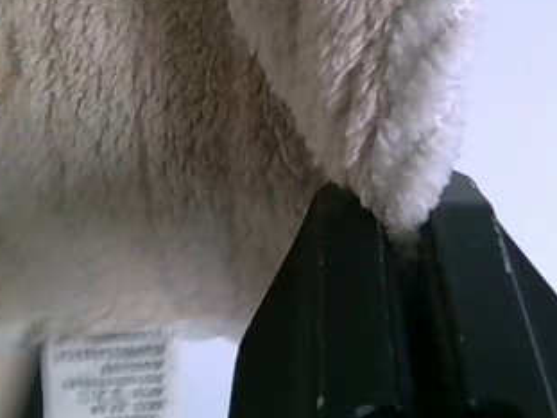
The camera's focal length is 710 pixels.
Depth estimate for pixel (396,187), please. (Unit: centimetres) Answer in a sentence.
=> From the viewpoint of this photo, pixel (396,187) is 7 cm away.
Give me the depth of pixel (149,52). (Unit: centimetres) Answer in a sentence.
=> Relative to the camera, pixel (149,52) sits at a depth of 10 cm.
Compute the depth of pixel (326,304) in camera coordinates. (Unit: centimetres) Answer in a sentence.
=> Pixel (326,304) is at a depth of 7 cm.
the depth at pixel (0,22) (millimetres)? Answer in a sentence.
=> The camera sees pixel (0,22) at a depth of 101 mm.
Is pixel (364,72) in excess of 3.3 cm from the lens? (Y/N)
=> Y
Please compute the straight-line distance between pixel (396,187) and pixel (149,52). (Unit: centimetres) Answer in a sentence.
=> The straight-line distance between pixel (396,187) and pixel (149,52) is 5 cm.
